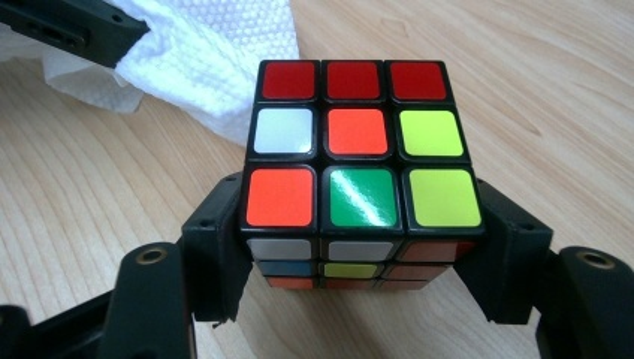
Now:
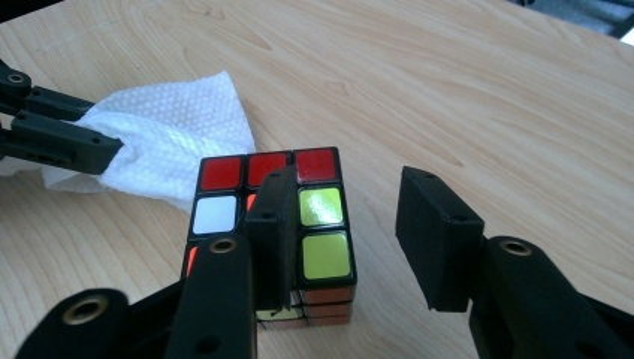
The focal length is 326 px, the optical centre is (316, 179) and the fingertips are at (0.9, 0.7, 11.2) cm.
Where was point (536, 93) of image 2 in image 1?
[630, 59]
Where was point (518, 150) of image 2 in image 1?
[605, 123]
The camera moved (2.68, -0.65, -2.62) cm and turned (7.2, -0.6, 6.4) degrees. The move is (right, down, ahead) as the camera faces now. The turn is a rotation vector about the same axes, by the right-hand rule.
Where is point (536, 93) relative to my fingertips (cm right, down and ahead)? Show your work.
In image 1: (630, 59)
Lens distortion: small
Without the rotation = (630, 59) rotated by (-7.2, 0.6, -6.4) degrees = (610, 70)
Shift in x = 610 − 536 = 74 px
Pixels from centre = 610 − 316 = 294 px
Depth = (focal length × move right − pixels from centre × move ahead) ÷ shift = (326 × 2.68 − 294 × (-2.62)) ÷ 74 = (873.68 − (-770.28)) ÷ 74 = 1643.96 ÷ 74 = 22.2 cm
Right of the camera = (x − centre x) × depth ÷ focal length = (536 − 316) × 22.2 ÷ 326 = 15.0 cm
Down from the camera = (y − centre y) × depth ÷ focal length = (93 − 179) × 22.2 ÷ 326 = -5.9 cm
From the fingertips = (right, down, depth) − fingertips = (15.0, -5.9, 22.2) − (0.9, 0.7, 11.2) = (14.1, -6.6, 11.0) cm
Between the fingers? no
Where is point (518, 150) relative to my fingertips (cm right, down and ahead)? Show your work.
In image 1: (605, 123)
Lens distortion: small
Without the rotation = (605, 123) rotated by (-7.2, 0.6, -6.4) degrees = (600, 133)
Shift in x = 600 − 518 = 82 px
Pixels from centre = 600 − 316 = 284 px
Depth = (focal length × move right − pixels from centre × move ahead) ÷ shift = (326 × 2.68 − 284 × (-2.62)) ÷ 82 = (873.68 − (-744.08)) ÷ 82 = 1617.76 ÷ 82 = 19.7 cm
Right of the camera = (x − centre x) × depth ÷ focal length = (518 − 316) × 19.7 ÷ 326 = 12.2 cm
Down from the camera = (y − centre y) × depth ÷ focal length = (150 − 179) × 19.7 ÷ 326 = -1.8 cm
From the fingertips = (right, down, depth) − fingertips = (12.2, -1.8, 19.7) − (0.9, 0.7, 11.2) = (11.3, -2.5, 8.5) cm
Between the fingers? no
